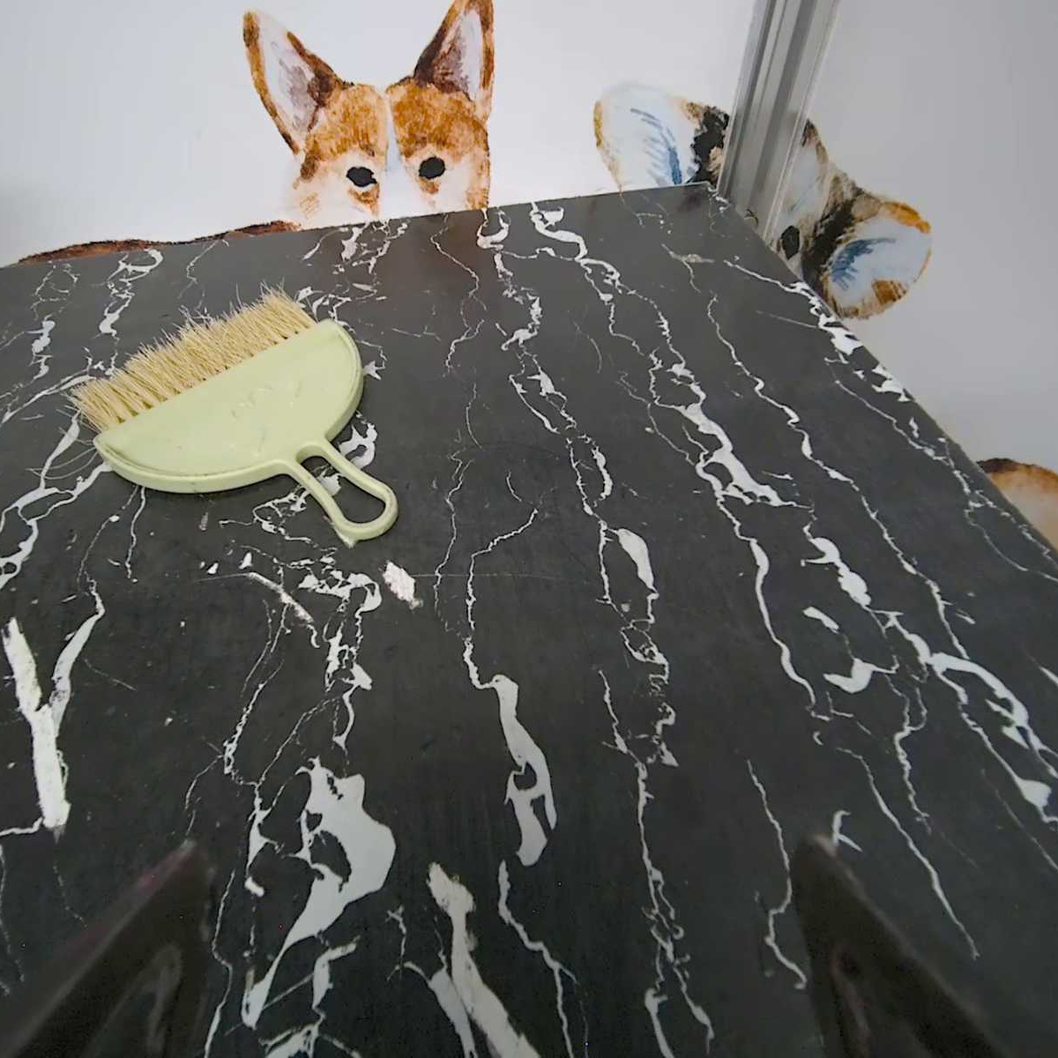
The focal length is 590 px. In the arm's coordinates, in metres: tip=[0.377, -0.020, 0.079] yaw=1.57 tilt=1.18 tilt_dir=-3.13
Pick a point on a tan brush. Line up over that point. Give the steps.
Tan brush: pixel (235, 413)
Going straight down, the gripper lands at: (519, 951)
Offset right in the picture ≈ -0.123 m
Offset up in the picture ≈ 0.182 m
Picture right, in the arm's axes = (cos(yaw), sin(yaw)) = (cos(1.57), sin(1.57)) = (0.001, 1.000)
Picture up, in the arm's axes = (-sin(yaw), cos(yaw)) = (-1.000, 0.001)
Move = offset right × picture right + offset up × picture up = -0.123 × (0.001, 1.000) + 0.182 × (-1.000, 0.001) = (-0.182, -0.123) m
Target = tip + move = (0.377, -0.020) + (-0.182, -0.123) = (0.195, -0.143) m
Distance to move = √((-0.182)² + (-0.123)²) = 0.220 m
Lined up already (within 0.02 m)? 0.220 ≥ 0.02, so no
